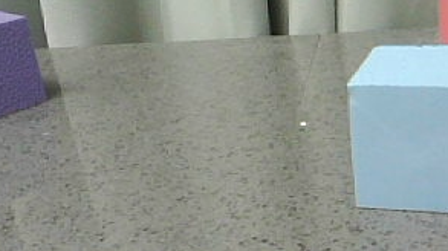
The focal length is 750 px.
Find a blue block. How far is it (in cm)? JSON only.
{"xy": [418, 98], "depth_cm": 32.6}
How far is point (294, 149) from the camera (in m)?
0.419
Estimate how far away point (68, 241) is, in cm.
34.3
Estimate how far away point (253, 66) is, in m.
0.564
